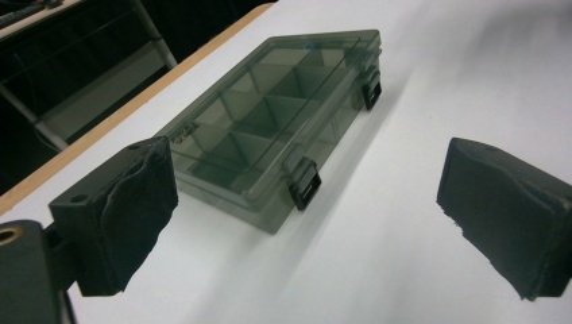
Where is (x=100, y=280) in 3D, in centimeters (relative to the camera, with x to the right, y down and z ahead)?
(-4.2, 2.7, 6.6)

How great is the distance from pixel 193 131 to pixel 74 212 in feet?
0.661

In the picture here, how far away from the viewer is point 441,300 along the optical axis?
5.80 inches

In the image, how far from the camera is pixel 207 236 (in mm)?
220

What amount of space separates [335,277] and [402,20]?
1.153 feet

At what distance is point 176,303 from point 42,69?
5.949 feet

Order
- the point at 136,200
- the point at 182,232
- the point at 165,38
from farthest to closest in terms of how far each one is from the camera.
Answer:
1. the point at 165,38
2. the point at 182,232
3. the point at 136,200

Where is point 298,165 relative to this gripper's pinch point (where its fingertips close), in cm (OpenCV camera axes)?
(-0.1, 0.0, 8.3)

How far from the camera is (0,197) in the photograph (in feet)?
1.284

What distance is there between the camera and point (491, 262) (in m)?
0.076

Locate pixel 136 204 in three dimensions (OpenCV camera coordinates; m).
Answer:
(-0.039, 0.011, 0.076)

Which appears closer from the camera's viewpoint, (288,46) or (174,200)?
(174,200)

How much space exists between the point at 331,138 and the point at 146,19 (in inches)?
73.26

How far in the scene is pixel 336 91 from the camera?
22.2 cm

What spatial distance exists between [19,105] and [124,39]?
0.696 m

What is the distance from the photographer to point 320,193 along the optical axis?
21.8cm

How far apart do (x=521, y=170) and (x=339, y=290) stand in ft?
0.397

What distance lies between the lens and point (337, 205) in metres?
0.206

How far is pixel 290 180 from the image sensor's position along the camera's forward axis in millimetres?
192

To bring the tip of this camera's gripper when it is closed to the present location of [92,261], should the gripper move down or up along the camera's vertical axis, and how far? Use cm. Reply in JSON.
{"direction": "down", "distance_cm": 2.0}

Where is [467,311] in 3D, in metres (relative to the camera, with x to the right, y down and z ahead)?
(0.088, 0.072, 0.141)

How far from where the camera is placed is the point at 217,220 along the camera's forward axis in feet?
0.749

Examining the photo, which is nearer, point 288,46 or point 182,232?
point 182,232

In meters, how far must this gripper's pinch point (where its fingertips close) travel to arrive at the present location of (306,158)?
0.088

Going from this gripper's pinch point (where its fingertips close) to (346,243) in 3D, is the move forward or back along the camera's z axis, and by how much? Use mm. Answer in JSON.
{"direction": "forward", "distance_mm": 72}

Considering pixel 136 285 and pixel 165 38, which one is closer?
pixel 136 285

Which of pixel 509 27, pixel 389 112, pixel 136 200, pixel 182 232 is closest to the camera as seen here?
pixel 136 200
